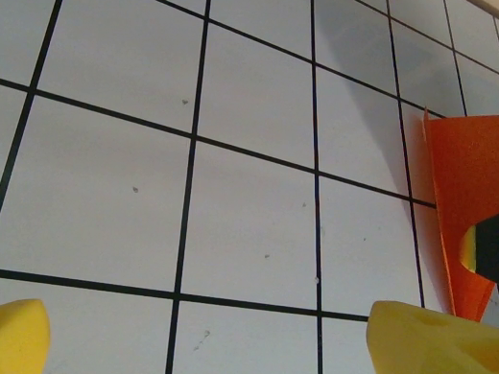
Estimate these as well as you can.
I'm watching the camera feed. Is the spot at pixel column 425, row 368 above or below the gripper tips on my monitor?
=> Below.
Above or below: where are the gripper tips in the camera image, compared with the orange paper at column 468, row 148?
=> Below.
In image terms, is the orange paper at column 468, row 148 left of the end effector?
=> No.
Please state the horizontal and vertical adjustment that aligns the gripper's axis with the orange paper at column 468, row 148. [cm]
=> Right by 22.7 cm / down by 4.6 cm.
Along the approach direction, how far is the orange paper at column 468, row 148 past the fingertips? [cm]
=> 23.5 cm.
